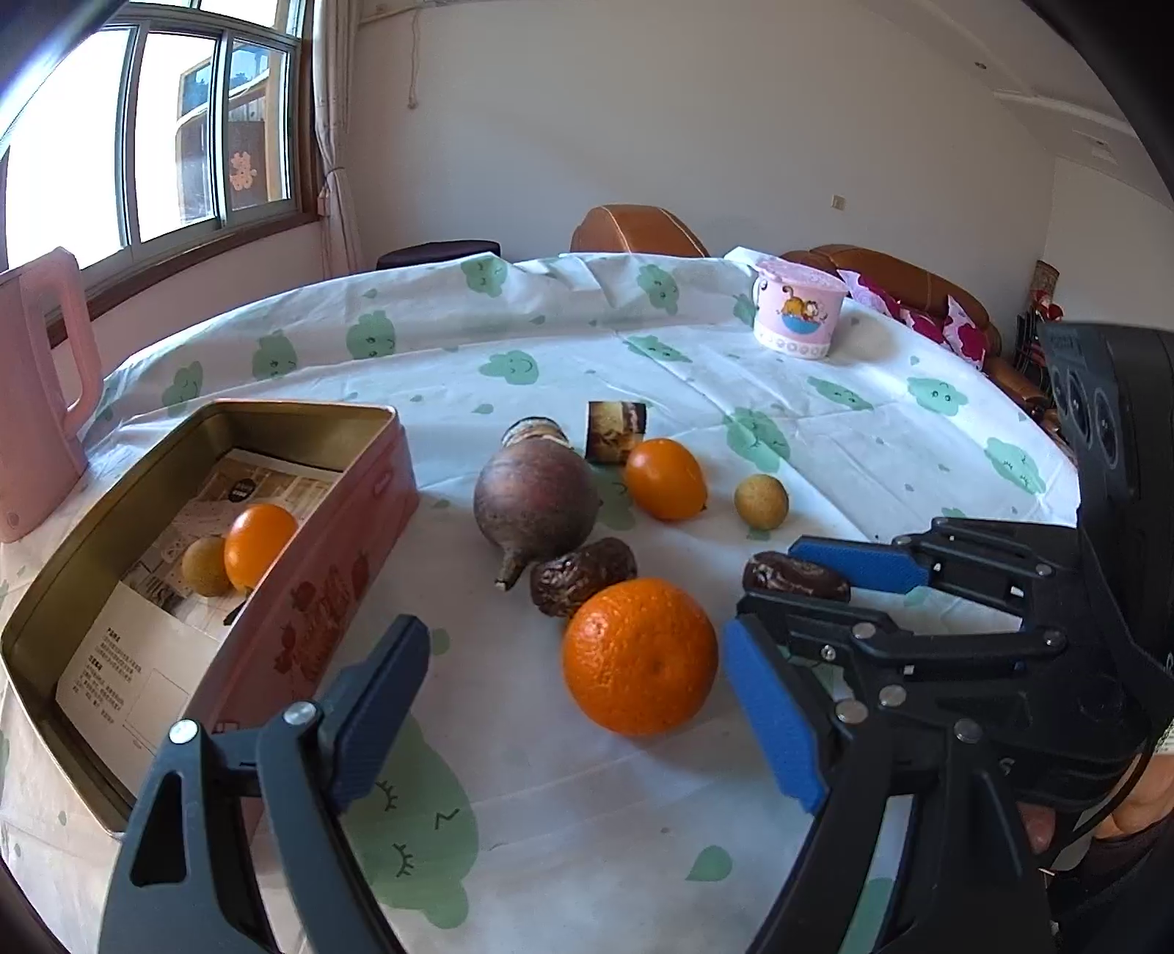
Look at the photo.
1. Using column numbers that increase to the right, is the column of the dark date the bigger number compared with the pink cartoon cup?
no
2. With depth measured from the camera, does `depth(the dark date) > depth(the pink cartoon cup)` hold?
no
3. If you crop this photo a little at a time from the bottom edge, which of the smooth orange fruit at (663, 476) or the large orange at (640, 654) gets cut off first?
the large orange
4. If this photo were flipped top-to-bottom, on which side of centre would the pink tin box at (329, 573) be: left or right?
left
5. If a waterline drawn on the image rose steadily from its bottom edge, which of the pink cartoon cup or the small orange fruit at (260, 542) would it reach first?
the small orange fruit
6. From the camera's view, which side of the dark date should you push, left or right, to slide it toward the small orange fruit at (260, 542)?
right
